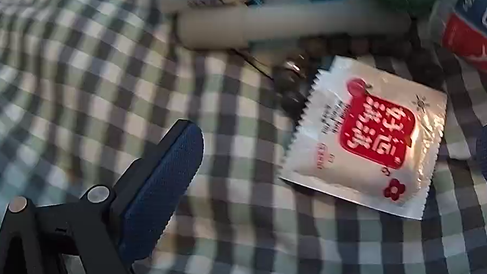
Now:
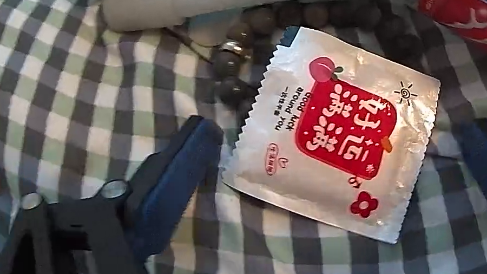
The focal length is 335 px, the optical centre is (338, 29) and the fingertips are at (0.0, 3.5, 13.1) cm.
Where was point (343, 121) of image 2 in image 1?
[375, 125]
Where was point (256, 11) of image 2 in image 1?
[311, 39]
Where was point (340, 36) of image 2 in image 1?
[376, 63]
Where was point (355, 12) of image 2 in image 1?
[390, 44]
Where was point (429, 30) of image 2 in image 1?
[449, 61]
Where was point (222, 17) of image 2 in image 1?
[282, 42]
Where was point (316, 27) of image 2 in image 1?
[356, 55]
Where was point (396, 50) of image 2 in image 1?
[423, 76]
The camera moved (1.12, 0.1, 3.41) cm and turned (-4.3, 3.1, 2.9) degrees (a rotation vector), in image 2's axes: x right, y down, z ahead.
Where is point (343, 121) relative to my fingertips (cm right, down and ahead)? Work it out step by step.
Same point in image 1: (375, 125)
Lens distortion: too large to triangulate
Depth by eye ≈ 10.7 cm
Right of the camera = (x - centre x) × depth / focal length = (343 - 338) × 10.7 / 335 = 0.2 cm
Down from the camera = (y - centre y) × depth / focal length = (121 - 29) × 10.7 / 335 = 2.9 cm
From the fingertips = (right, down, depth) - fingertips = (0.2, 2.9, 10.7) - (0.0, 3.5, 13.1) = (0.2, -0.6, -2.4) cm
If I closed now, would that point be between the fingertips? maybe
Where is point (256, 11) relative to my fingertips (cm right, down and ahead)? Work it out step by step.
Same point in image 1: (311, 39)
Lens distortion: small
With the camera's turn undone = (311, 39) rotated by (4.3, -3.1, -2.9) degrees = (293, 16)
Disparity in x = 293 - 256 = 37 px
Pixels from centre = 293 - 338 = -45 px
Depth = (focal length × move right - pixels from centre × move ahead) / disparity = (335 × 1.12 - (-45) × 3.41) / 37 = (375.2 - (-153.45)) / 37 = 528.65 / 37 = 14.3 cm
Right of the camera = (x - centre x) × depth / focal length = (256 - 338) × 14.3 / 335 = -3.5 cm
Down from the camera = (y - centre y) × depth / focal length = (11 - 29) × 14.3 / 335 = -0.8 cm
From the fingertips = (right, down, depth) - fingertips = (-3.5, -0.8, 14.3) - (0.0, 3.5, 13.1) = (-3.5, -4.3, 1.2) cm
If I closed now, would that point be between the fingertips? no
